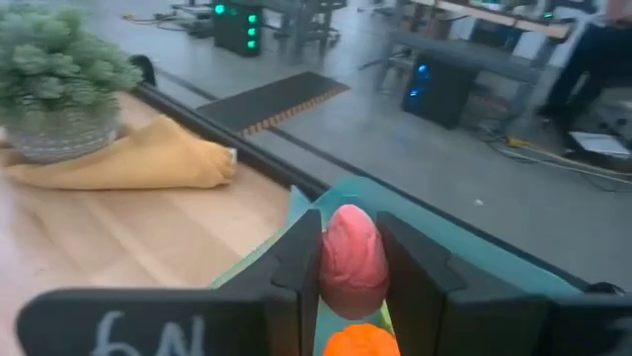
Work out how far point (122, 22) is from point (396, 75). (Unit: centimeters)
310.8
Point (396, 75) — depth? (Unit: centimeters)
352.5
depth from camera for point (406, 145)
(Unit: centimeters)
234.1
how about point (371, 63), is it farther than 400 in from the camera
No.
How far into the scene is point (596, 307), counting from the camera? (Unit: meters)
0.034
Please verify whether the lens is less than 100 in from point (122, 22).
No.
